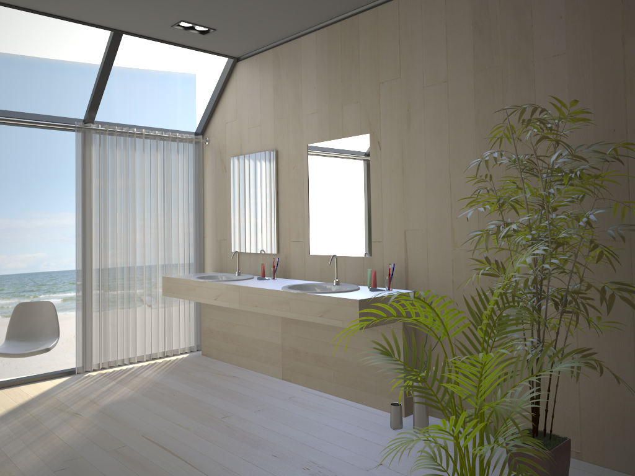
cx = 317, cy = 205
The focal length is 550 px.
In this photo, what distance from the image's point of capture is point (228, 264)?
16.8ft

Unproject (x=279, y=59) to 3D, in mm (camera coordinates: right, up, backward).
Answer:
(-319, 1222, -4596)

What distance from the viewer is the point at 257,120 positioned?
4.81m

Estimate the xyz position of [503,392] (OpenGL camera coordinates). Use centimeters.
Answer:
(105, -105, -308)

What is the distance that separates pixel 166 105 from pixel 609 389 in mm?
14101

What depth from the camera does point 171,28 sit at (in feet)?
14.0

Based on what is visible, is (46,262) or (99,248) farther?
(46,262)

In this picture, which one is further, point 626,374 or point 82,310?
point 82,310

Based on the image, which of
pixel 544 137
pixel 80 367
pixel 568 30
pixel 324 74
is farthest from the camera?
pixel 80 367

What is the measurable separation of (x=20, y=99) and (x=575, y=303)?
46.9 feet

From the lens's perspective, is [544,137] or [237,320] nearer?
[544,137]

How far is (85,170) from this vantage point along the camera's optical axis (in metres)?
4.64

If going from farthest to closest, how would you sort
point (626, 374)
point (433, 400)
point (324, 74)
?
point (324, 74), point (626, 374), point (433, 400)

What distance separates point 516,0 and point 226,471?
293cm

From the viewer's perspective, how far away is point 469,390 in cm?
324

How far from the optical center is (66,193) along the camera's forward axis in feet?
45.7

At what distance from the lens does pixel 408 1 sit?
3610mm

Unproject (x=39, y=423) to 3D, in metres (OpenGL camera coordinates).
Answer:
(-1.74, -1.37, -3.43)

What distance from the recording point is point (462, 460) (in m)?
1.87

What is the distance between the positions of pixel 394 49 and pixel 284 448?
2567mm

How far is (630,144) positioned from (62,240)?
46.0ft

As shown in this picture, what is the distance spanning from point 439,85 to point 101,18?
98.6 inches

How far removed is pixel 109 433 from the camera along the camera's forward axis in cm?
325
